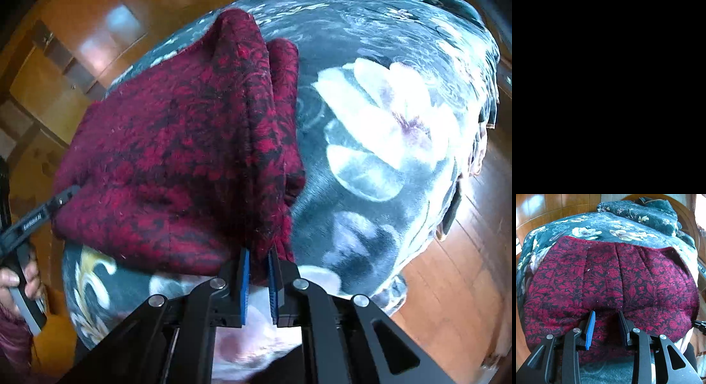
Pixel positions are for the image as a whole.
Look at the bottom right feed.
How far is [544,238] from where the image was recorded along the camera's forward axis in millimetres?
331

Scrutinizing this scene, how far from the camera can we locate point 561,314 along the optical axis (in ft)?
0.320

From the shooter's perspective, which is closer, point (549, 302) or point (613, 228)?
point (549, 302)

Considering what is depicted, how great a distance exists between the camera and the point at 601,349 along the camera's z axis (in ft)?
0.283

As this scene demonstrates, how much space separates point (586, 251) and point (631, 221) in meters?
0.900

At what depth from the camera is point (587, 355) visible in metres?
0.080

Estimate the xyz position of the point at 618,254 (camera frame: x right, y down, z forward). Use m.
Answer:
(0.015, -0.062, 0.154)

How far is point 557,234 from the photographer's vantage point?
364 millimetres

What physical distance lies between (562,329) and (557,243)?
178 mm

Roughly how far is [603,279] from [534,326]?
4.70 inches

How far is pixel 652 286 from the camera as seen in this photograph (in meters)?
0.127

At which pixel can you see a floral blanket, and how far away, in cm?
(591,227), 45.7 cm

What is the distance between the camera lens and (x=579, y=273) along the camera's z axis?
0.423 ft

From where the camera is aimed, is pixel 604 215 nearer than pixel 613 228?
No

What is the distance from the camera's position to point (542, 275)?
0.116m

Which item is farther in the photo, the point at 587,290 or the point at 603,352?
the point at 587,290

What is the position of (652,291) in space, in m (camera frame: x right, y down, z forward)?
(0.061, 0.004, 0.123)

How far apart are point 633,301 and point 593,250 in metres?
0.122
